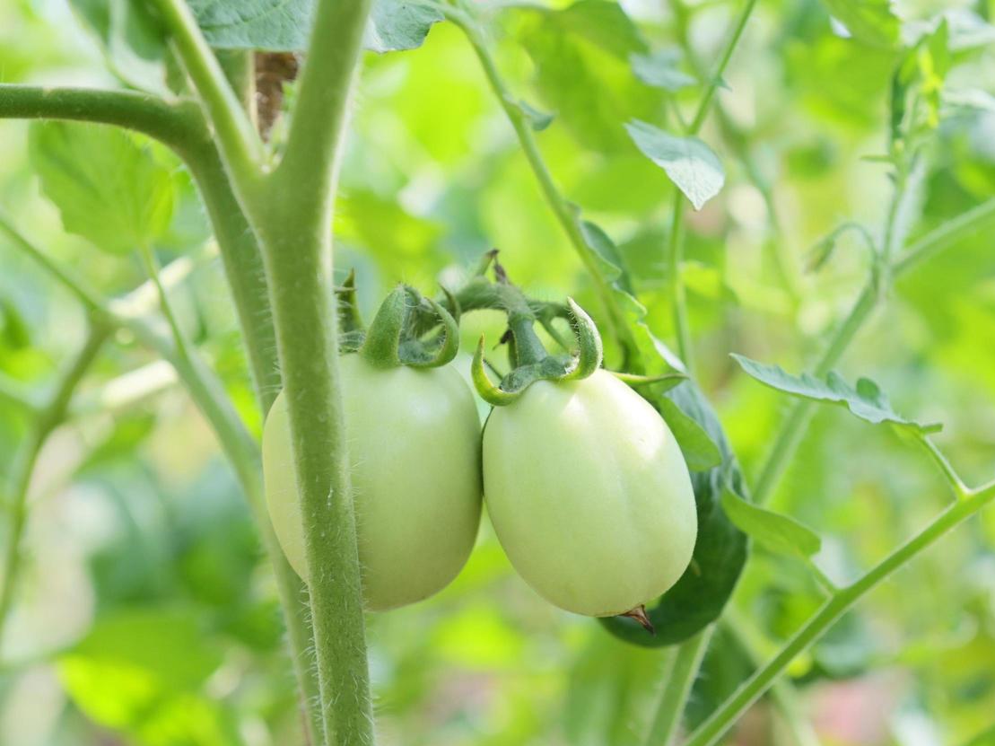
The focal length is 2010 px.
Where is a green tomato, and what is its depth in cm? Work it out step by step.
Location: (394, 478)
Endpoints: (391, 370), (394, 605)
Apparent size = √((394 − 391)² + (605 − 370)²) = 235 px
True size ≈ 5.4 cm
Distance from the camera = focal length × true size / apparent size = 2010 × 5.4 / 235 = 46.2 cm
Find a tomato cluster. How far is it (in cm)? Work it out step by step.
Location: (523, 462)
Endpoints: (266, 427), (693, 513)
Apparent size = √((693 − 266)² + (513 − 427)²) = 436 px
True size ≈ 10.0 cm
Distance from the camera = focal length × true size / apparent size = 2010 × 10.0 / 436 = 46.1 cm
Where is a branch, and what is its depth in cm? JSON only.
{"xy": [863, 586], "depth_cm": 51.5}
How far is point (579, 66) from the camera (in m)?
0.586
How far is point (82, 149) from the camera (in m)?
0.527
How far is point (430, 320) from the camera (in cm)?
48.4
